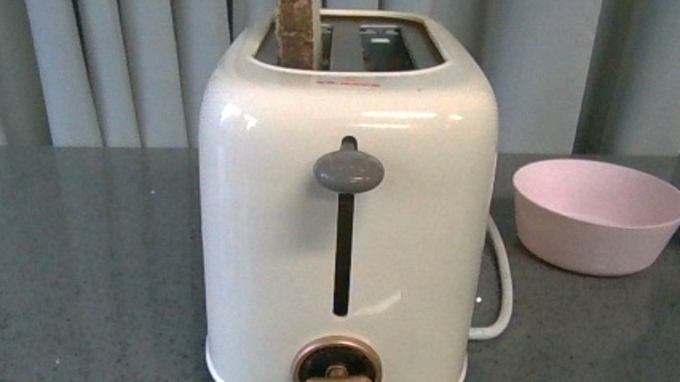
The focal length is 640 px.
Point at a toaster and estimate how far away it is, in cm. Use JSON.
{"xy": [347, 171], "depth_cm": 21.2}
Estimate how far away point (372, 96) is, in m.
0.235
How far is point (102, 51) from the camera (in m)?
0.605
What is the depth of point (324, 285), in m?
0.259
